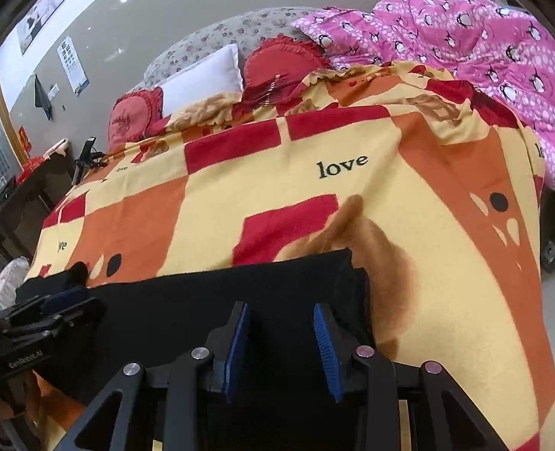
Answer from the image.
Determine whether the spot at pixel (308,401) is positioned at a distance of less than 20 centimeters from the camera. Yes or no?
Yes

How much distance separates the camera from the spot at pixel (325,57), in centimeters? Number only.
66.6

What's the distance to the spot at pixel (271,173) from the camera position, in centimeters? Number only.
25.0

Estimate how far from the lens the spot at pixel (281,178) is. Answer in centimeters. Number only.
24.2

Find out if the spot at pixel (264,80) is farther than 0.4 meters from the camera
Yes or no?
Yes

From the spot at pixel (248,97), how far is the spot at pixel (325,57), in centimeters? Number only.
31.4

